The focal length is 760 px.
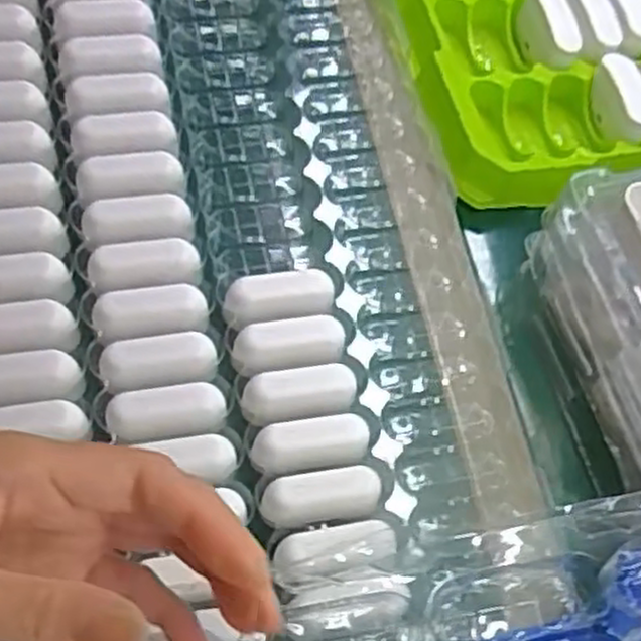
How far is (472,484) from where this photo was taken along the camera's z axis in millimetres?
425

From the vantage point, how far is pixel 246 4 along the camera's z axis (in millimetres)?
595

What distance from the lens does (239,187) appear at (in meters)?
0.515

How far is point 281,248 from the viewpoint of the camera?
0.496 m

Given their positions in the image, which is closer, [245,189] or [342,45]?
[245,189]

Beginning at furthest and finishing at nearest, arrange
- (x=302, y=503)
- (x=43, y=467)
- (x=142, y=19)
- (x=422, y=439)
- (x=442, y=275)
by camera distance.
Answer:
1. (x=142, y=19)
2. (x=442, y=275)
3. (x=422, y=439)
4. (x=302, y=503)
5. (x=43, y=467)

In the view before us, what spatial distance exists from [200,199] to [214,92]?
96 millimetres

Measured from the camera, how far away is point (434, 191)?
1.722ft

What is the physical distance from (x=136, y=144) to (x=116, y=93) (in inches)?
1.51

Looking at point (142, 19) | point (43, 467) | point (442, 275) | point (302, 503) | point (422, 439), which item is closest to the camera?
point (43, 467)

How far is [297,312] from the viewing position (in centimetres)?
44.9

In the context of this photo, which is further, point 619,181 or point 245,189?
point 245,189

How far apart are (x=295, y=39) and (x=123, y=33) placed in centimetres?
12.0

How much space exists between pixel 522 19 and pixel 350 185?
0.624 ft

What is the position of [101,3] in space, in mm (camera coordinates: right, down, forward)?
(-142, -197, 549)

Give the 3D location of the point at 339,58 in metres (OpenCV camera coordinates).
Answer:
(0.013, -0.175, 0.586)

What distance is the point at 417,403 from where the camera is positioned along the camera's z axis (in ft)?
1.469

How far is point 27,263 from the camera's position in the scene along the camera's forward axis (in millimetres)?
441

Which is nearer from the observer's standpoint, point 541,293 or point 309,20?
point 541,293

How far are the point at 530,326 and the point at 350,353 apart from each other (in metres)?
0.135

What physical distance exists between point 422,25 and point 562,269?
0.212 meters

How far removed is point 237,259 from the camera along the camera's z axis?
481 mm

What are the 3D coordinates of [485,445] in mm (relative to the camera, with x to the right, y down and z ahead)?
(96, 74, 439)
